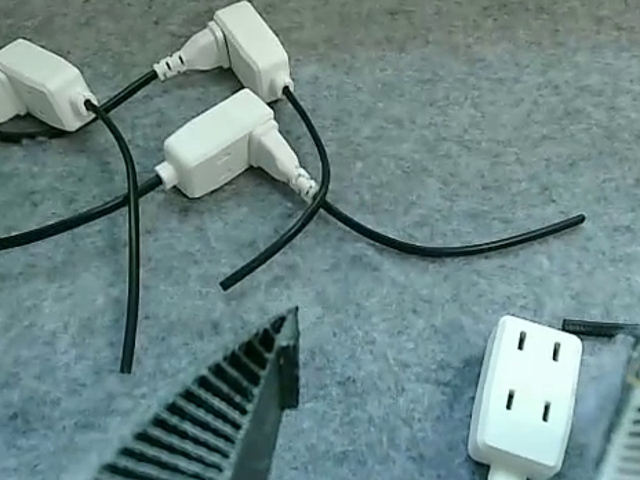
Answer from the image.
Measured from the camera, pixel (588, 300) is 25.0 centimetres away.
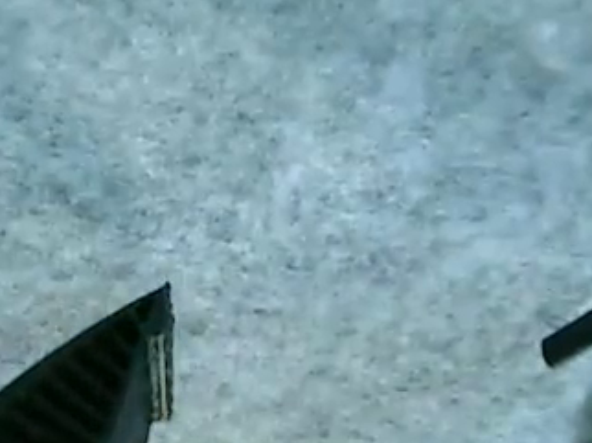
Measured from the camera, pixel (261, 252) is 13.0 centimetres away.
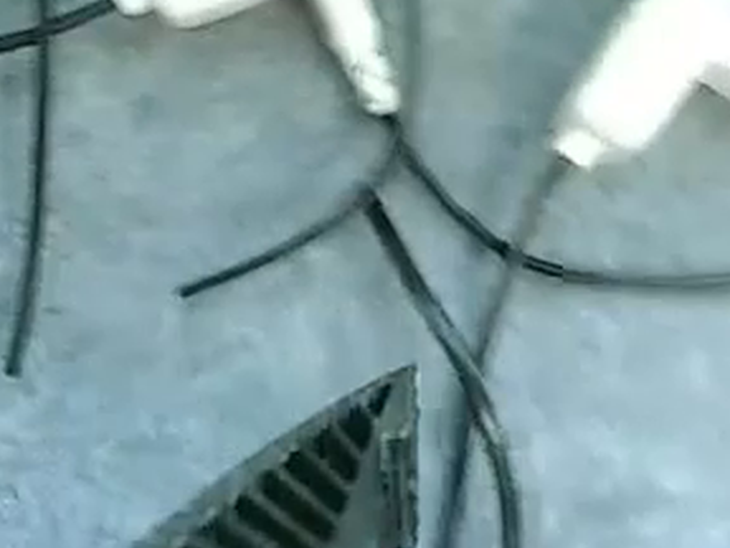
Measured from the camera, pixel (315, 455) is 11.6 centimetres away.
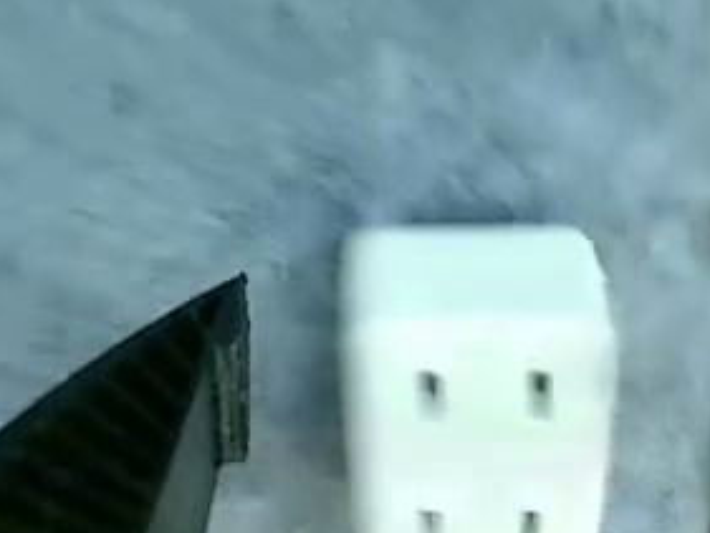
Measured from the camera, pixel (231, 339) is 11.5 centimetres away.
